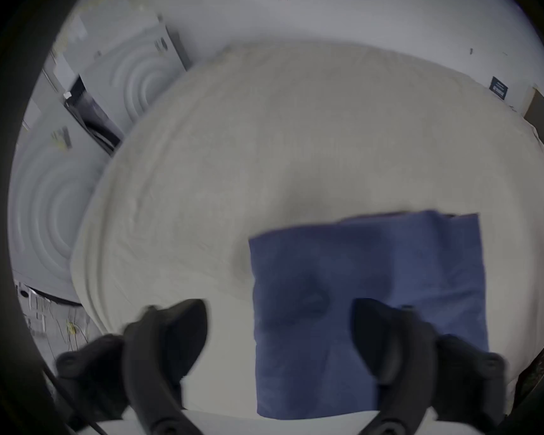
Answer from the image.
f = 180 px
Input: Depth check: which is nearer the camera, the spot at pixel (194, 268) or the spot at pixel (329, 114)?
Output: spot at pixel (194, 268)
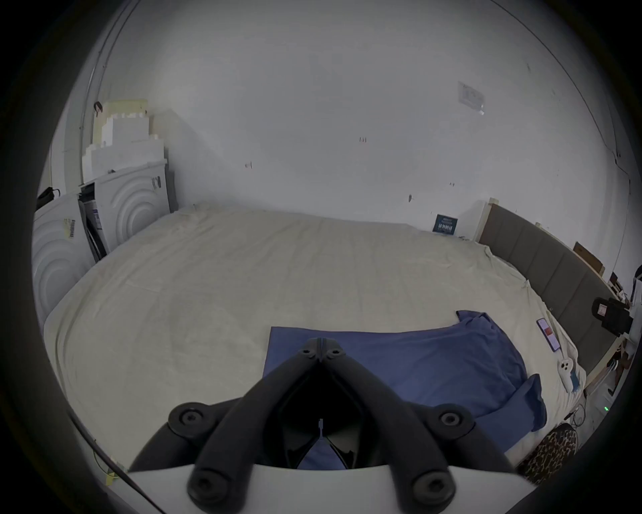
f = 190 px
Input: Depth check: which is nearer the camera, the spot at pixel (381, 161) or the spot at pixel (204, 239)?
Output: spot at pixel (204, 239)
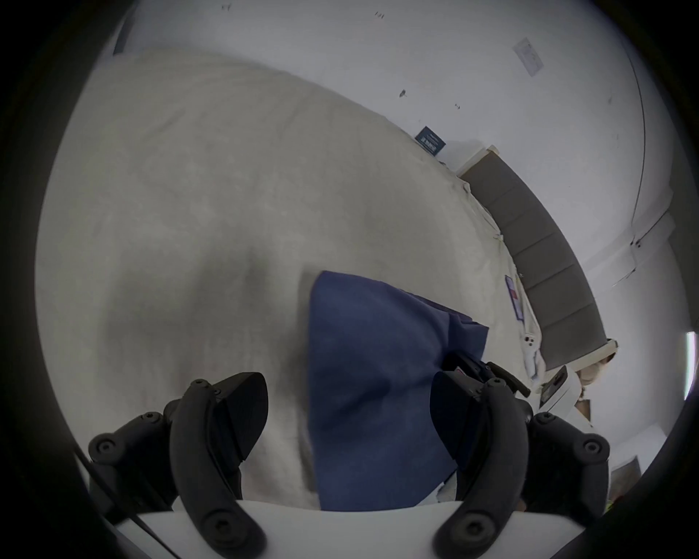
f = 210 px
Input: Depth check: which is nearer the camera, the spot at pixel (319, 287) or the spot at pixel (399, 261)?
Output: spot at pixel (319, 287)
